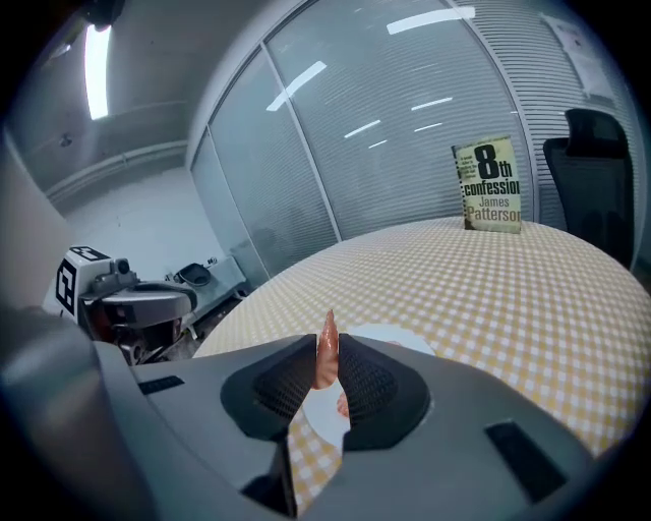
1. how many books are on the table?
there is one book on the table.
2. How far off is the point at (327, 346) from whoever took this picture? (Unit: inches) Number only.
4.1
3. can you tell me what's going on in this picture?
a gripper is holding a small pinkish-orange item over a white plate on a table with a checkered cloth, in a room with glass partitions.
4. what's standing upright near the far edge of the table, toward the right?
a james patterson book
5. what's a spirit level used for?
it's used to check whether a surface is perfectly horizontal or vertical.
